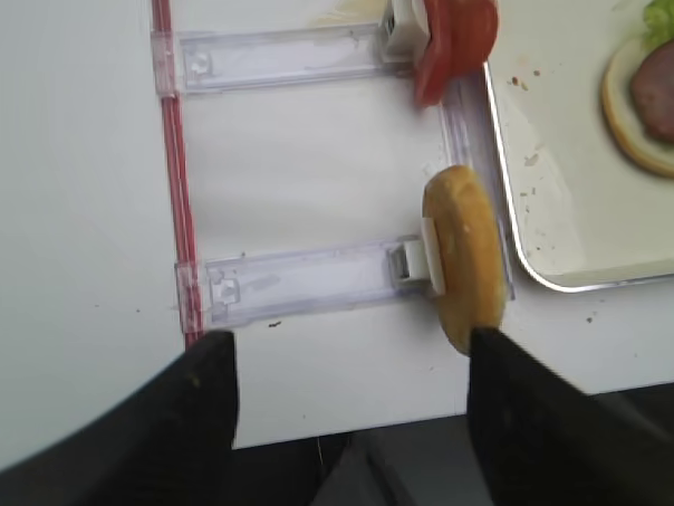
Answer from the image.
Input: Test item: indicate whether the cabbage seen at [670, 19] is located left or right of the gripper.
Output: Right.
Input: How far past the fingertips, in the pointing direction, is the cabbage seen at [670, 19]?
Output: 247 mm.
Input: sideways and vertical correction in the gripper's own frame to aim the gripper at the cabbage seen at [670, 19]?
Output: Right by 191 mm, then up by 74 mm.
